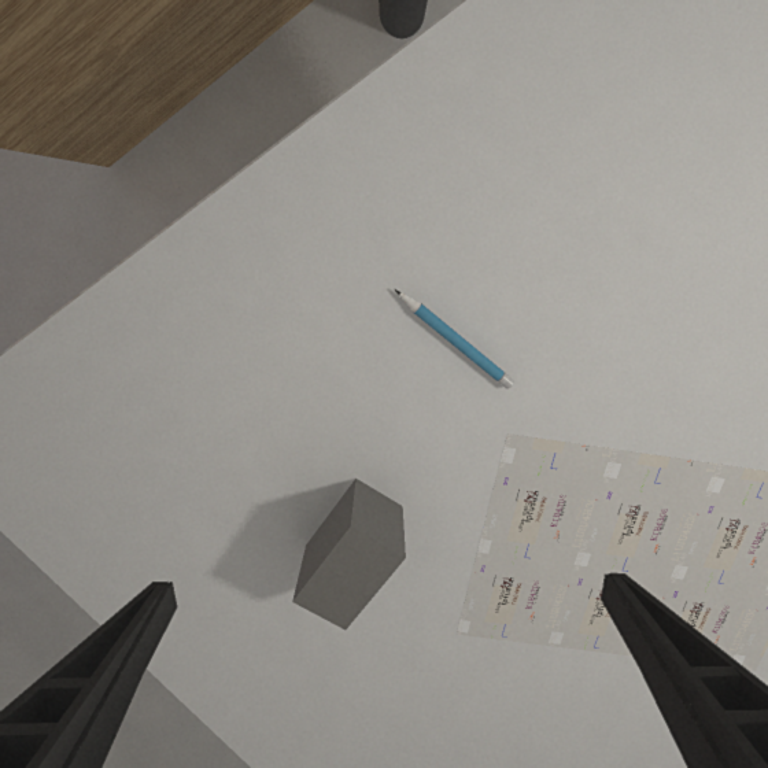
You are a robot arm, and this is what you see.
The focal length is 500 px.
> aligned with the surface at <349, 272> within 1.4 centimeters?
No
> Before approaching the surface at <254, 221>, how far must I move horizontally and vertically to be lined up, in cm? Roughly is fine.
Left 9 centimeters, up 6 centimeters
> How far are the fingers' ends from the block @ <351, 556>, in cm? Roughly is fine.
Around 28 centimeters
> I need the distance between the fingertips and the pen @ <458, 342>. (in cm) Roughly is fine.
Around 29 centimeters
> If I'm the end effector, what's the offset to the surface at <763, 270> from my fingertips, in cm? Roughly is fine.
Right 28 centimeters, up 2 centimeters, forward 30 centimeters
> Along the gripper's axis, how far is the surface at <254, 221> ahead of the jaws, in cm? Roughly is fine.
Around 30 centimeters
